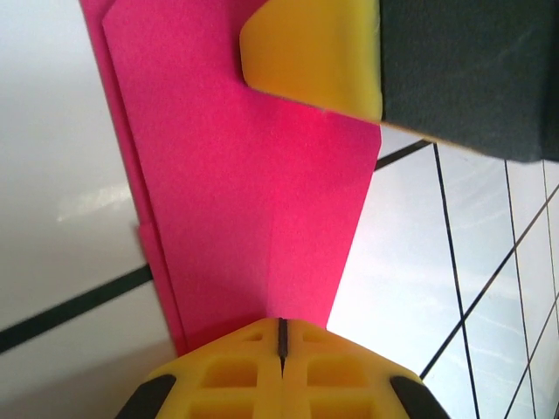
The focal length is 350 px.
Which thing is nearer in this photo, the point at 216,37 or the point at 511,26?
the point at 511,26

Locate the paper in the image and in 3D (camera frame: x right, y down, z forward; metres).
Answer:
(253, 192), at (-0.007, -0.005, 0.095)

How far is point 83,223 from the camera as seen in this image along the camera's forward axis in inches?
2.67

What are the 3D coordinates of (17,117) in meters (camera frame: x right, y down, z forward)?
(-0.046, -0.017, 0.061)

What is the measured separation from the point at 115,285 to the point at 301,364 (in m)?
0.04

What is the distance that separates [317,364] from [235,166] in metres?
0.05

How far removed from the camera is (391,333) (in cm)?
14.1

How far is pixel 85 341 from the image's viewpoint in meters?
0.07

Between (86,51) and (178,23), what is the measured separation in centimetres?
2.2

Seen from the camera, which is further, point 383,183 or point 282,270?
point 383,183

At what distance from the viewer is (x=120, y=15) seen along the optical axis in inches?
2.82

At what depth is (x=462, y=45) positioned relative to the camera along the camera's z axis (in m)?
0.06

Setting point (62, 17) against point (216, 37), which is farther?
point (216, 37)

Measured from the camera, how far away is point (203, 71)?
8.4 centimetres

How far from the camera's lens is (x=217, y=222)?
8.8 cm

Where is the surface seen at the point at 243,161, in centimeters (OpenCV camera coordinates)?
(-0.9, -1.4, 9.3)

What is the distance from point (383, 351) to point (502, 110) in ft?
0.34

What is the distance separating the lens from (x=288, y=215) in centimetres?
10.4
